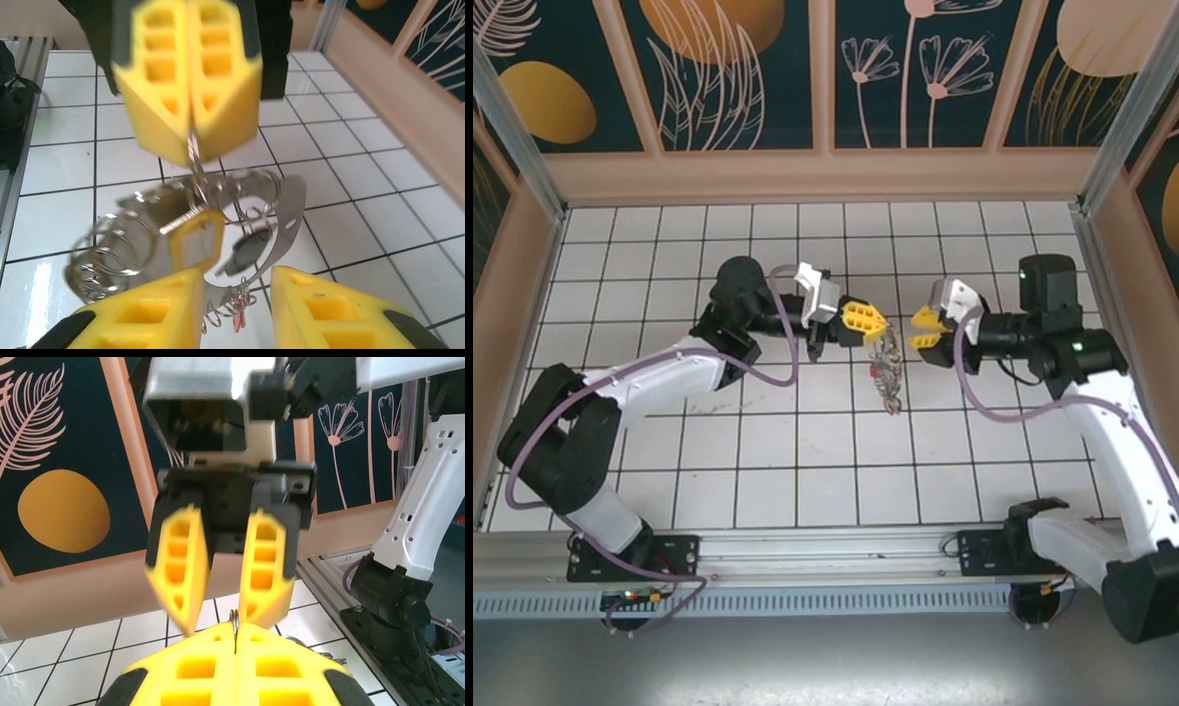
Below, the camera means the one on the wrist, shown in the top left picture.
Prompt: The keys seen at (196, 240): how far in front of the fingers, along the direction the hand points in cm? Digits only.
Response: 1.6

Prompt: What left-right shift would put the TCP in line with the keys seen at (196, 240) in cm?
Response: 1.5 left

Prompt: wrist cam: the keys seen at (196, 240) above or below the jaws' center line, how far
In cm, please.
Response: 0.4 up

